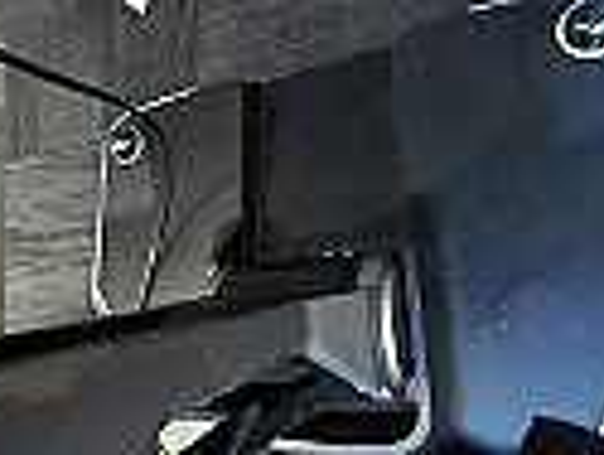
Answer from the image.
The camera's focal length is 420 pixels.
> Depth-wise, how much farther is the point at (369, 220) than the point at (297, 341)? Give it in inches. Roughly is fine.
8
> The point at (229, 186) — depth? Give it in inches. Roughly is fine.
20
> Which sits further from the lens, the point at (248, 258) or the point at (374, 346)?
point at (248, 258)
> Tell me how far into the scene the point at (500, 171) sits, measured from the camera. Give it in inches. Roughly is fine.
15
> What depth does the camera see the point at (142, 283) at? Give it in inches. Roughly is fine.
21
